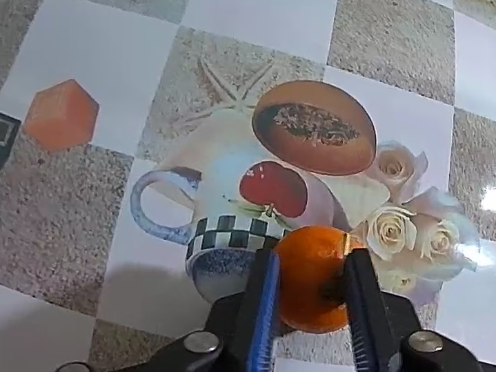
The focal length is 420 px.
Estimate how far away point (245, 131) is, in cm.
16.8
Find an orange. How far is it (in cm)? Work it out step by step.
Pixel: (312, 254)
Opposite edges: (306, 331), (317, 225)
Apparent size = sqrt((317 - 306)^2 + (331 - 225)^2) = 107 px
Real size: about 3.5 cm
Distance from the camera = focal length * real size / apparent size = 420 * 3.5 / 107 = 13.7 cm
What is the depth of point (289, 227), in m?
0.161
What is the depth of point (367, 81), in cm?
19.2
